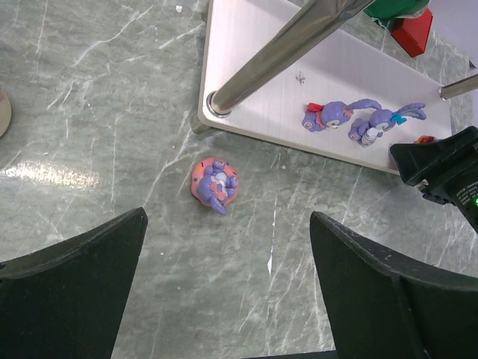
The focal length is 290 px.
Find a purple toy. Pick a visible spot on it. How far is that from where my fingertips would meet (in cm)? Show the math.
Where the fingertips would meet: at (226, 216), depth ≈ 14.9 cm
Purple toy: at (382, 120), depth ≈ 37.6 cm
Forward = object depth - fingertip depth = 37.6 - 14.9 = 22.7 cm
Right of the fingertips ≈ 19.3 cm
Down from the fingertips ≈ -9.7 cm
Total distance = sqrt(forward^2 + right^2 + down^2) = sqrt(22.7^2 + 19.3^2 + (-9.7)^2) = 31.3 cm
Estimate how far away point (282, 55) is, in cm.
21.4
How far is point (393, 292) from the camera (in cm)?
6.8
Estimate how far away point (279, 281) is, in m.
0.401
